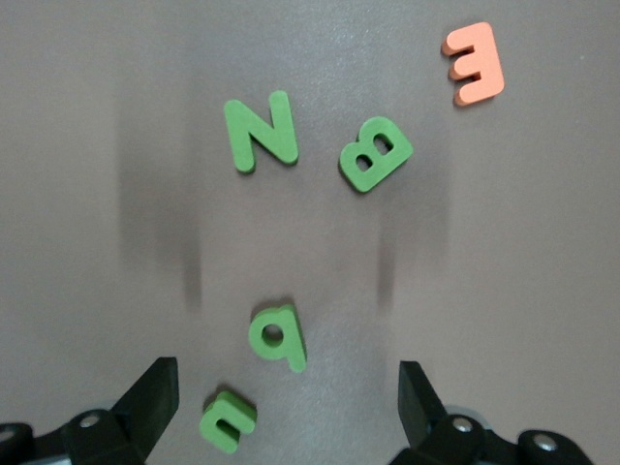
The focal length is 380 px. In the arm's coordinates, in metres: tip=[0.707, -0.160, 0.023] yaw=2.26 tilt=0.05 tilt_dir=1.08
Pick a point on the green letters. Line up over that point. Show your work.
Green letters: at (278, 334)
Going straight down, the gripper lands at: (291, 359)
Offset right in the image ≈ -0.006 m
Offset up in the image ≈ 0.010 m
Image right, in the arm's axes = (cos(yaw), sin(yaw)) = (cos(2.26), sin(2.26)) = (-0.636, 0.772)
Image up, in the arm's axes = (-sin(yaw), cos(yaw)) = (-0.772, -0.636)
Move = offset right × image right + offset up × image up = -0.006 × (-0.636, 0.772) + 0.010 × (-0.772, -0.636) = (-0.004, -0.011) m
New position = tip + move = (0.707, -0.160) + (-0.004, -0.011) = (0.703, -0.171) m
Distance to move = √((-0.004)² + (-0.011)²) = 0.012 m
Lined up to begin with (within 0.02 m)? 0.012 < 0.02, so yes
